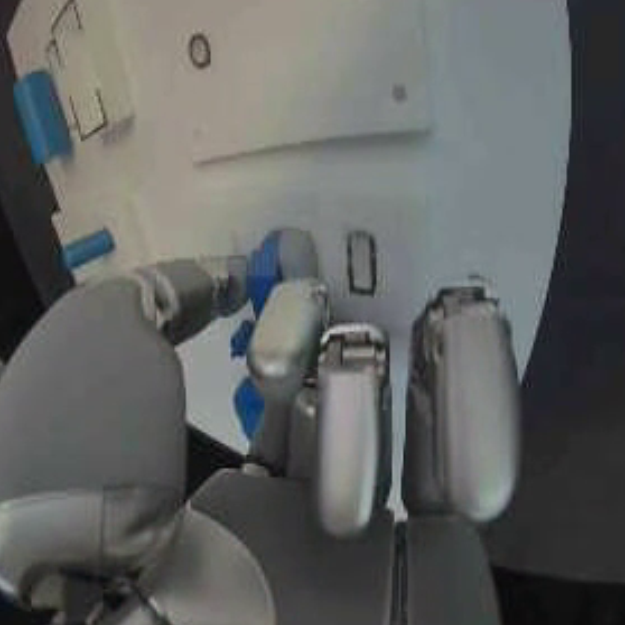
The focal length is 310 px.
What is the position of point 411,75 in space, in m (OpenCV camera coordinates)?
(0.035, -0.060, 0.087)

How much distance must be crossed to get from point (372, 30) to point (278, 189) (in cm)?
6.5

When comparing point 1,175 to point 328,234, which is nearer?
point 328,234

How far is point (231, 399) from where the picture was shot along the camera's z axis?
0.775ft

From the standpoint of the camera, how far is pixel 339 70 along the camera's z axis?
9.3cm

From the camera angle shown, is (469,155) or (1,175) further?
(1,175)

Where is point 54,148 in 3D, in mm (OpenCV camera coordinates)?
(-179, -96, 151)

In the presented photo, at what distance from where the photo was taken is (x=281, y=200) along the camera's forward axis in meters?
0.129

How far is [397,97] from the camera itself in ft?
0.301

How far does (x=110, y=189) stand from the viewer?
0.553 feet

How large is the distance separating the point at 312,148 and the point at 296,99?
0.056 feet

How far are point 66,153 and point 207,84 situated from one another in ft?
0.493

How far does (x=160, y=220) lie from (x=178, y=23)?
95mm

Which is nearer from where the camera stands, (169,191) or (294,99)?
(294,99)

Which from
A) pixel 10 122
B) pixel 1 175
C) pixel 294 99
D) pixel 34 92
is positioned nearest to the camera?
pixel 294 99

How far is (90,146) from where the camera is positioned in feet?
0.518

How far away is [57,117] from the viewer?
146 mm

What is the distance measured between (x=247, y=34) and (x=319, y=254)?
0.078 metres

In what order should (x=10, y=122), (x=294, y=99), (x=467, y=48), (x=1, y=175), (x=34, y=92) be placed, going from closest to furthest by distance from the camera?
(x=467, y=48) < (x=294, y=99) < (x=34, y=92) < (x=10, y=122) < (x=1, y=175)

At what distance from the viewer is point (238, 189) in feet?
0.441

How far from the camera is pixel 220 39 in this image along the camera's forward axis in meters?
0.098

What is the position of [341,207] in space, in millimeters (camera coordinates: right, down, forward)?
(12, -33, 120)

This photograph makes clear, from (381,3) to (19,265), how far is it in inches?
24.42
